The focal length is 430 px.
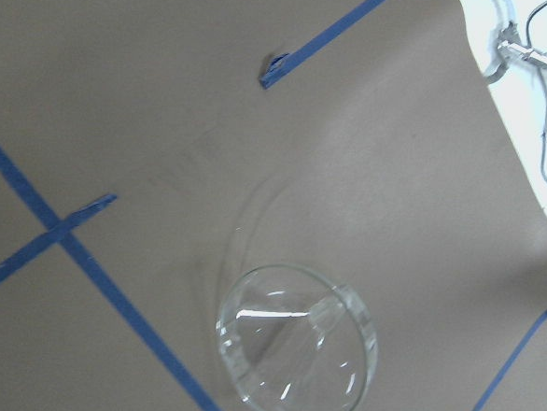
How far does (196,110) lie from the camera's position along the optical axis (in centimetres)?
31.0

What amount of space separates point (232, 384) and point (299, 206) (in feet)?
0.474

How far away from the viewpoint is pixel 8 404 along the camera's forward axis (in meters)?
0.254

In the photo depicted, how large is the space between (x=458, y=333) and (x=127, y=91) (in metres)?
0.378

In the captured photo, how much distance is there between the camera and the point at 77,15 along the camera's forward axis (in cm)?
27.4

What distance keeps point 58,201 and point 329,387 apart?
0.836 ft

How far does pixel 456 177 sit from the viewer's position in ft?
1.414

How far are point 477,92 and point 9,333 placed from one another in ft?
1.479

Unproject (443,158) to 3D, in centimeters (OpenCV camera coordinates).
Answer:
(16.5, -4.6, 42.3)

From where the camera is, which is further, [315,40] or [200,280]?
[315,40]

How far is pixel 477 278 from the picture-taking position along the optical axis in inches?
17.53

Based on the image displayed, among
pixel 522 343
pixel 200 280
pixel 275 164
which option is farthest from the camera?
pixel 522 343

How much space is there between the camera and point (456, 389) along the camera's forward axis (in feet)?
1.417

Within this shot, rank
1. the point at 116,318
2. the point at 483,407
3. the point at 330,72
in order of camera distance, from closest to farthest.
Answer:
the point at 116,318
the point at 330,72
the point at 483,407

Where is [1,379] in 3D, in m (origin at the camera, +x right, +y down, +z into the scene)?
(-0.162, 0.104, 0.252)

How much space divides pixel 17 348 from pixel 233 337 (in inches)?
5.57

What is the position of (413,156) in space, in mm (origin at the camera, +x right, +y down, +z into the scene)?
(129, -45, 405)

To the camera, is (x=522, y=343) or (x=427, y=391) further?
(x=522, y=343)

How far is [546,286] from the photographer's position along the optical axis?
49.6cm

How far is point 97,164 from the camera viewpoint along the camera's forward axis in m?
0.279

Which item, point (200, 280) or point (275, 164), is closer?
point (200, 280)

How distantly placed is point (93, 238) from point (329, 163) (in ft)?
0.631

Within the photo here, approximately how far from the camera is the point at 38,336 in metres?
0.262
